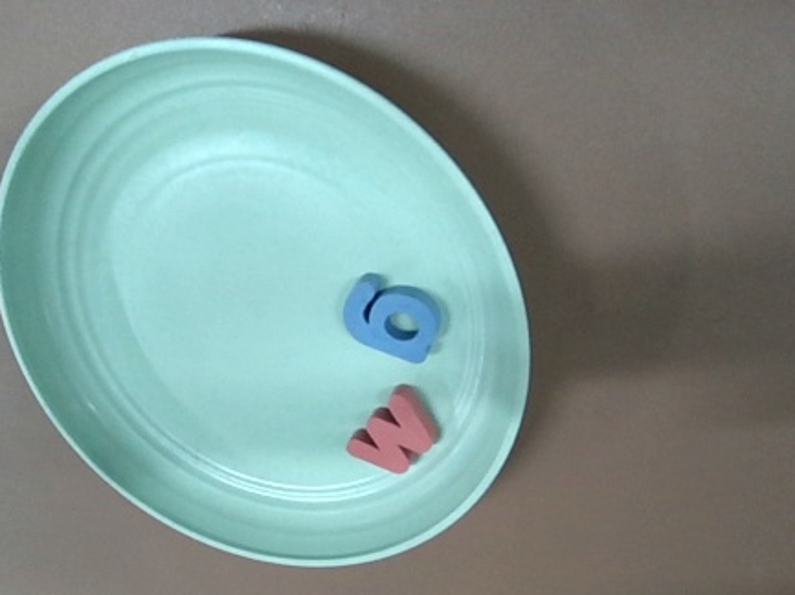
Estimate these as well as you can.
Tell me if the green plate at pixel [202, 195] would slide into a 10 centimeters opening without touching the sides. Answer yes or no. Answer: no
